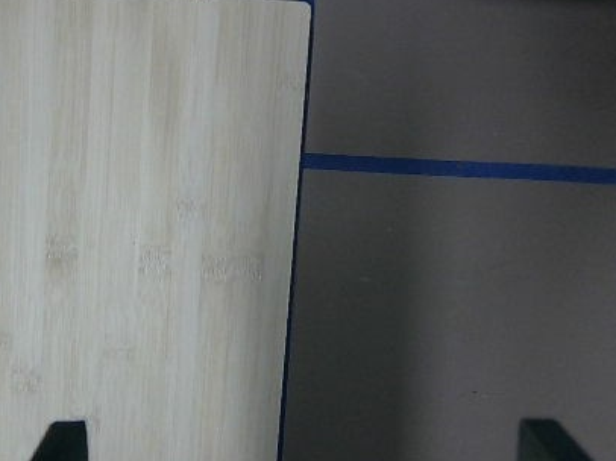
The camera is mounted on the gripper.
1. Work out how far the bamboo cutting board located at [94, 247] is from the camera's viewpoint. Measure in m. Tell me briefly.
Maybe 0.423 metres.
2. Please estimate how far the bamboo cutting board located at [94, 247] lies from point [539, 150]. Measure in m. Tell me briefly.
Approximately 0.280 metres.
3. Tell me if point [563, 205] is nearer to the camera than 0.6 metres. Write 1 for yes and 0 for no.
1
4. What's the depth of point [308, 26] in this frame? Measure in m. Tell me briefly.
Estimated at 0.411 metres.
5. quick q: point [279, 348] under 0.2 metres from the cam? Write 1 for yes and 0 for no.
0
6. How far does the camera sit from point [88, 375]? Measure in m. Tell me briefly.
It's 0.439 metres away.
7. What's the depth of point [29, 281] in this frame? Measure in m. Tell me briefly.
It's about 0.423 metres away.
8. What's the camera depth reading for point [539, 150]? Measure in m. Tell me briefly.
Approximately 0.447 metres.
